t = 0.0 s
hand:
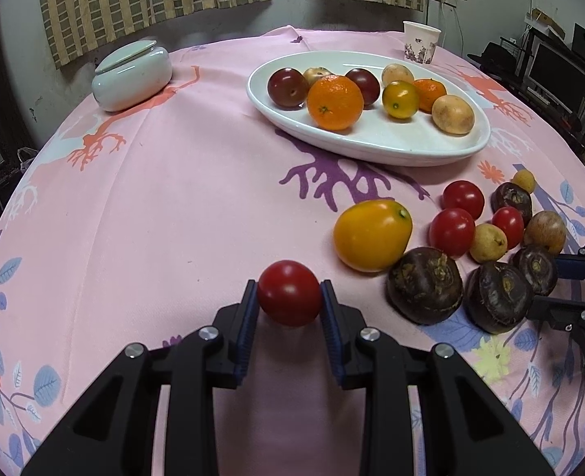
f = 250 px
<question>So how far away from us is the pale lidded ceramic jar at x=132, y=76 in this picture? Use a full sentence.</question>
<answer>The depth at the pale lidded ceramic jar at x=132, y=76 is 9.3 inches.</answer>
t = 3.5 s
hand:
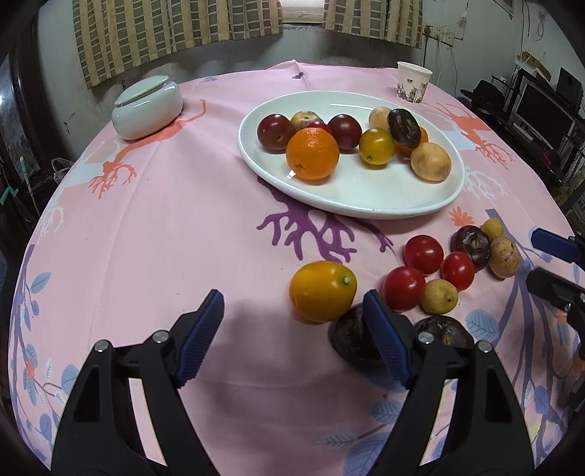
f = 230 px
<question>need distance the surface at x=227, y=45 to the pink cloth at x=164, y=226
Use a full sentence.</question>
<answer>The surface at x=227, y=45 and the pink cloth at x=164, y=226 are 36.2 inches apart.</answer>
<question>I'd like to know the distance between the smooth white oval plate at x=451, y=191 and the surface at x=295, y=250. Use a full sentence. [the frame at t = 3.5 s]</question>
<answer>The 3D distance between the smooth white oval plate at x=451, y=191 and the surface at x=295, y=250 comes to 5.9 inches.</answer>
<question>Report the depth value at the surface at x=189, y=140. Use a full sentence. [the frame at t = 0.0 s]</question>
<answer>The surface at x=189, y=140 is at a depth of 7.9 inches.</answer>
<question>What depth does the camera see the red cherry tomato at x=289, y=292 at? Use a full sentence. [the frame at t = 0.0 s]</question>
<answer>The distance between the lens and the red cherry tomato at x=289, y=292 is 4.1 inches.</answer>
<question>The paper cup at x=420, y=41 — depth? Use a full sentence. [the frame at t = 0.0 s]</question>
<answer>The distance from the camera to the paper cup at x=420, y=41 is 11.2 inches.</answer>
